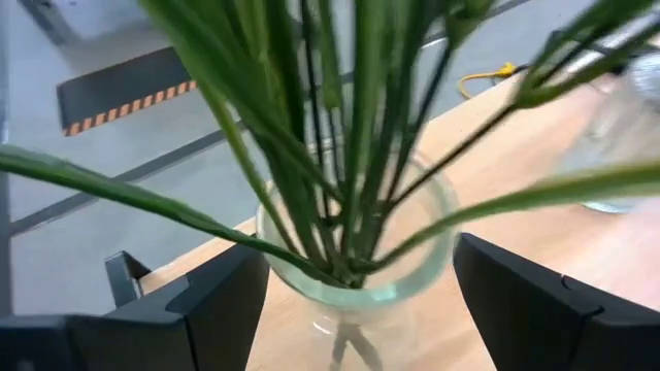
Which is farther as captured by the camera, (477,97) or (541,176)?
(477,97)

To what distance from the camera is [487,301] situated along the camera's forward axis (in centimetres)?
8.7

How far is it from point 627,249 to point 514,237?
0.078 metres

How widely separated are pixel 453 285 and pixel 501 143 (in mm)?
157

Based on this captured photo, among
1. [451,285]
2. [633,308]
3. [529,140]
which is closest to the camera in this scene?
[633,308]

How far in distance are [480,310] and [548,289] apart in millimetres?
27

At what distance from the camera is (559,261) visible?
240mm

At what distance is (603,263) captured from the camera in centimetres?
23.6

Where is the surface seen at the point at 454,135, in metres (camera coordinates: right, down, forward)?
(0.118, -0.053, 0.325)

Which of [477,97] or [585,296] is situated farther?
[477,97]

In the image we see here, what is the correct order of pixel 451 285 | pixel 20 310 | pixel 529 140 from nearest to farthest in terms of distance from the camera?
pixel 451 285
pixel 529 140
pixel 20 310

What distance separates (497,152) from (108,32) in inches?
108.86

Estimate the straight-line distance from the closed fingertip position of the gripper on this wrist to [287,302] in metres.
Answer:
0.147

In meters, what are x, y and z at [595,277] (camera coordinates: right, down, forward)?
(0.183, 0.062, 0.231)

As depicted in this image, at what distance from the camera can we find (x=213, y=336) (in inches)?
2.64

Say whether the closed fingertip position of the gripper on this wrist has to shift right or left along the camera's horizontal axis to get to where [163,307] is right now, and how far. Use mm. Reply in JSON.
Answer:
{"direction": "left", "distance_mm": 41}

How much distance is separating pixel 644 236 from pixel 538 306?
26.0 centimetres

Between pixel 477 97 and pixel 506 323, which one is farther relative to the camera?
pixel 477 97

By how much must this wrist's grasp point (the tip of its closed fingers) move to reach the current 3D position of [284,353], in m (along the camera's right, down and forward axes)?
(-0.042, 0.087, 0.105)

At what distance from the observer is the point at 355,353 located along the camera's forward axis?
21.2 centimetres

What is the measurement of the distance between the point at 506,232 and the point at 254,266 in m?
0.229

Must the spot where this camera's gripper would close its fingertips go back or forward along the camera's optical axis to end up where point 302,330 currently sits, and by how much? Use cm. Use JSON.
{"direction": "forward", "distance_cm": 11.4}

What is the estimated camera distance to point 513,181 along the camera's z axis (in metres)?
0.286

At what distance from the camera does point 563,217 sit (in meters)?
0.260

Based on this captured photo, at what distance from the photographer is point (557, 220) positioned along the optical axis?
0.260 meters

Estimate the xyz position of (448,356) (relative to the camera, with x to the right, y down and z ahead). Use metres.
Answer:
(0.072, 0.104, 0.207)

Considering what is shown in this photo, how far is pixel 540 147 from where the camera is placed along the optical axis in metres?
0.308
